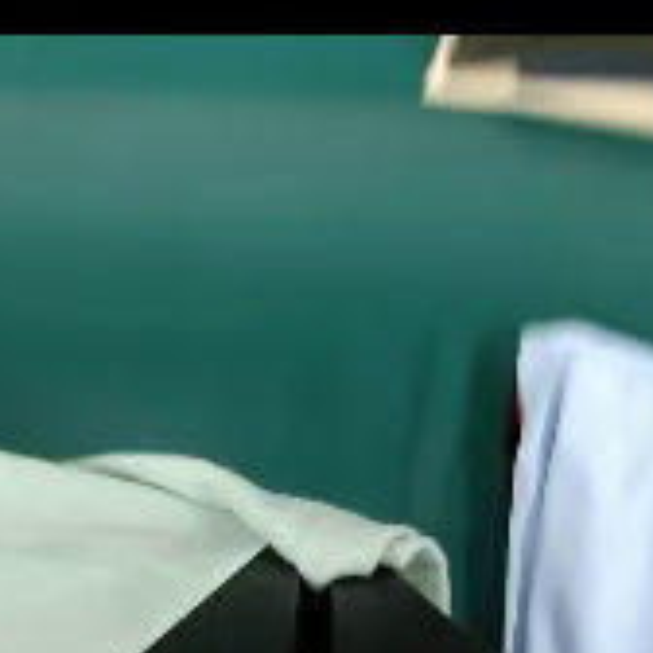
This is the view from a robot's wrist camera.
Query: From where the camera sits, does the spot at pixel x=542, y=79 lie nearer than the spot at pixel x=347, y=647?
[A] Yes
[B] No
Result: B
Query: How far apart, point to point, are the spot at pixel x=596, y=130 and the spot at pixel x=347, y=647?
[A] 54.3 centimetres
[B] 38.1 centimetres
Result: A
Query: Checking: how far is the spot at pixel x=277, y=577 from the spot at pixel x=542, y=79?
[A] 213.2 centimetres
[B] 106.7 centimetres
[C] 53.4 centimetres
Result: C
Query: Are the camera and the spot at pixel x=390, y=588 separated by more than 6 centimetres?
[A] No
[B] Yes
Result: B
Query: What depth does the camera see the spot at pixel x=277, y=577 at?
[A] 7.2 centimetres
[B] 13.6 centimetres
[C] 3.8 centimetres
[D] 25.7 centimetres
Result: B
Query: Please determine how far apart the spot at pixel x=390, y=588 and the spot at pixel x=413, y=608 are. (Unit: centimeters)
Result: 0.8 centimetres
